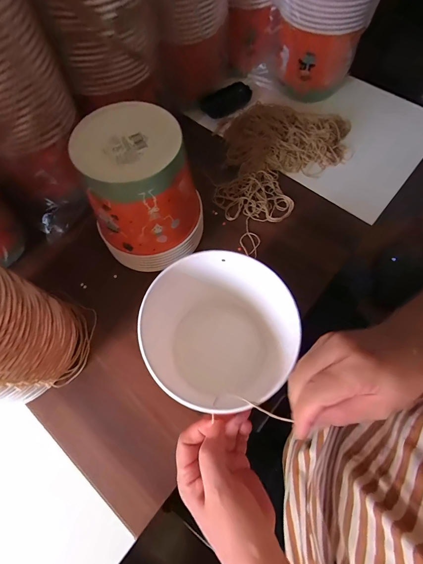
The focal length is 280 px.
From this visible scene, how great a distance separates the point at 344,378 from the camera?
20.0 cm

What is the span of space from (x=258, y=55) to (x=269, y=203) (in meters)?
0.35

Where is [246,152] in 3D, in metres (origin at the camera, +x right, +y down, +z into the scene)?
(0.066, -0.243, 0.527)

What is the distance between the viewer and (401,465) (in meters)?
0.25

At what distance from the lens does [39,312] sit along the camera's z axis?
13.38 inches

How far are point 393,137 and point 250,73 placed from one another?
0.40 metres

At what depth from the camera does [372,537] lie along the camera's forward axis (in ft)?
0.74

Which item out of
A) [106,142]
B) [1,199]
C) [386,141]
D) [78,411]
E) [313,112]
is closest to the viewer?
[106,142]

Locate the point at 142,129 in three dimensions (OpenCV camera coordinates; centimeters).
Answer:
(-8.4, -18.5, 34.0)

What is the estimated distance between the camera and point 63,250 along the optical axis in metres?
0.47

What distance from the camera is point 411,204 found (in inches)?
35.29

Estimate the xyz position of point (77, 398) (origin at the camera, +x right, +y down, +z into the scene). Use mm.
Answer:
(-181, 157, 378)

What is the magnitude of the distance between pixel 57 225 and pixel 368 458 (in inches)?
21.68

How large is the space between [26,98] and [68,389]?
37.0 cm

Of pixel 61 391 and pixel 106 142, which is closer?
pixel 106 142

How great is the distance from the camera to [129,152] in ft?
1.09

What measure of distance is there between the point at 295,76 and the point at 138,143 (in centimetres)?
45.2

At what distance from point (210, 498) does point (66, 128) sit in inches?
18.78

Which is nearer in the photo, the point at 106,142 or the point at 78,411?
the point at 106,142

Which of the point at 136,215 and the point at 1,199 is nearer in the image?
the point at 136,215

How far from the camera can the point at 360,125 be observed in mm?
700

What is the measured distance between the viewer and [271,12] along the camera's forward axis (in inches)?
20.09

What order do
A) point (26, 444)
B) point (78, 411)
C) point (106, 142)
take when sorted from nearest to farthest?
point (106, 142) < point (78, 411) < point (26, 444)
